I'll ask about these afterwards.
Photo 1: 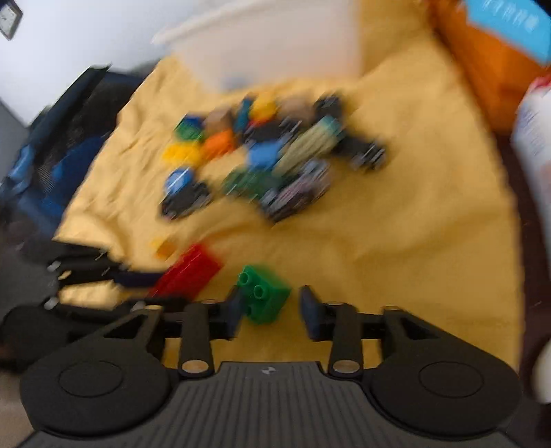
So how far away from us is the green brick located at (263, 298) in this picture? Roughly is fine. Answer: 0.15 meters
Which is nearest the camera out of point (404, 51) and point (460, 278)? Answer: Point (460, 278)
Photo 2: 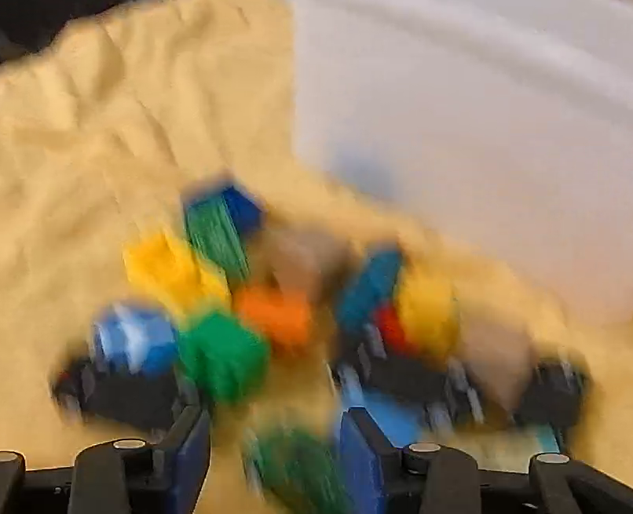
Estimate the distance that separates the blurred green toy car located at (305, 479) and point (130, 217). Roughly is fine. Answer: 0.18 meters
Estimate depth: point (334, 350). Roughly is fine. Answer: 0.24 meters
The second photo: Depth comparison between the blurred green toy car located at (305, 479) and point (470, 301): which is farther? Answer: Point (470, 301)
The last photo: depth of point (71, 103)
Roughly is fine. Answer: 0.38 meters
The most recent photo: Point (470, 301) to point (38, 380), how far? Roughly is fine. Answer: 0.20 meters
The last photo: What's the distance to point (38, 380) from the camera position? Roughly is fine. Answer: 0.22 meters
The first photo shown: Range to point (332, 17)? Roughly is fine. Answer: 0.19 meters
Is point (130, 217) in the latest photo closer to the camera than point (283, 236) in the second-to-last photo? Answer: No
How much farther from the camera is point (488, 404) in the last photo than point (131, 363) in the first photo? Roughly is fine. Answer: 0.17 meters
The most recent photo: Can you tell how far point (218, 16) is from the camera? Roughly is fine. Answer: 0.50 meters
